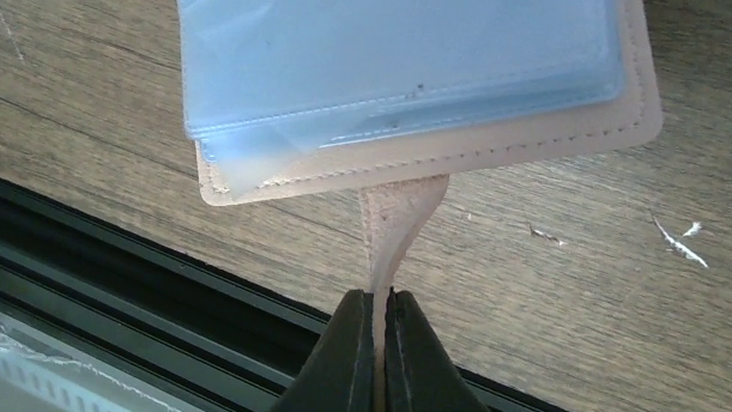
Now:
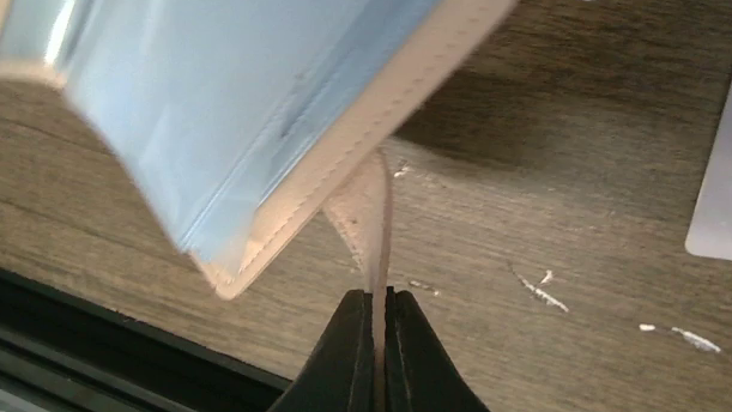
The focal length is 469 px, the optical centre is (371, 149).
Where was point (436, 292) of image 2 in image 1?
[560, 243]
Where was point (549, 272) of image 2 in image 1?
[695, 224]
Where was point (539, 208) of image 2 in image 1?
[702, 155]
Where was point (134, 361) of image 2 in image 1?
[194, 308]
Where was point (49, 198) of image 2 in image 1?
[128, 128]
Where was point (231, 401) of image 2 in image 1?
[297, 353]
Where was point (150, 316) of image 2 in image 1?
[222, 261]
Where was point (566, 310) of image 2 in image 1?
[704, 266]
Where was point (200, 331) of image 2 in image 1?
[278, 278]
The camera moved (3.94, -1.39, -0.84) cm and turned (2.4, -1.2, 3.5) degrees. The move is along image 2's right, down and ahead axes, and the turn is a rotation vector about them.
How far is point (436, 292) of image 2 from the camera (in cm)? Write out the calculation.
Same point in image 1: (560, 243)
Lens distortion: small
Without the rotation = (560, 243) rotated by (-2.4, 1.2, -3.5) degrees = (579, 252)
Parallax in x = 579 − 436 = 143 px
Pixels from centre = 579 − 371 = 208 px
Depth = (focal length × move right − pixels from centre × move ahead) / parallax = (469 × 3.94 − 208 × (-0.84)) / 143 = (1847.86 − (-174.72)) / 143 = 2022.58 / 143 = 14.1 cm
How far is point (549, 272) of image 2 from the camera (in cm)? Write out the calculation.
Same point in image 1: (695, 224)
Lens distortion: small
Without the rotation = (695, 224) rotated by (-2.4, 1.2, -3.5) degrees = (717, 225)
Parallax in x = 717 − 549 = 168 px
Pixels from centre = 717 − 371 = 346 px
Depth = (focal length × move right − pixels from centre × move ahead) / parallax = (469 × 3.94 − 346 × (-0.84)) / 168 = (1847.86 − (-290.64)) / 168 = 2138.5 / 168 = 12.7 cm
